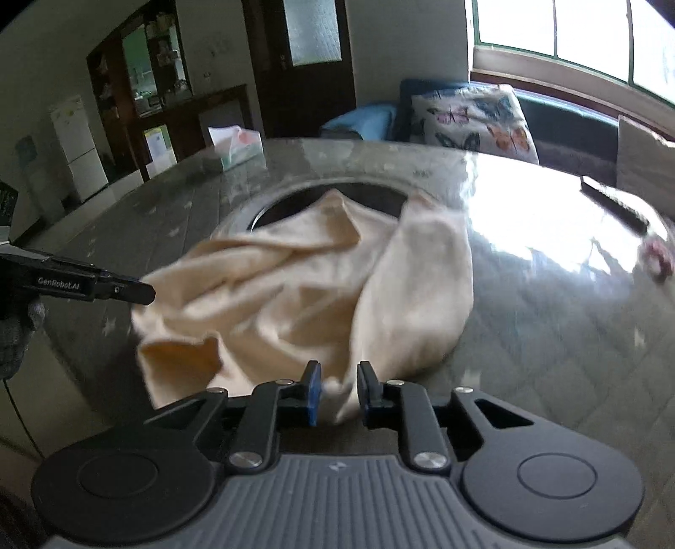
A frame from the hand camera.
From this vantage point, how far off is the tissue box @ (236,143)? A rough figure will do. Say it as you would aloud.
Twenty-four inches
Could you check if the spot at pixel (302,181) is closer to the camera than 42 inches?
Yes
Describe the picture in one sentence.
A black gripper faces a crumpled beige cloth on a dark table, with another gripper at the left and a sofa with cushions by a window behind.
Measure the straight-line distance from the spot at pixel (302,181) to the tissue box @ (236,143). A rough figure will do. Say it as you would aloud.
Nine inches
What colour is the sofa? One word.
Blue
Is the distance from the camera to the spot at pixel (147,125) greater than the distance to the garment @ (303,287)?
Yes
